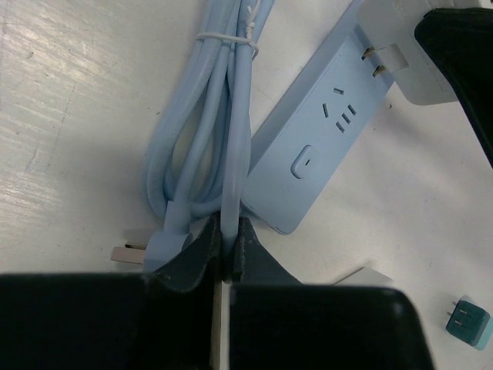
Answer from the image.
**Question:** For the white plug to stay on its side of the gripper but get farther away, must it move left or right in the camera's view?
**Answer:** Right.

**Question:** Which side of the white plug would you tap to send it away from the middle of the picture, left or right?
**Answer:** Left.

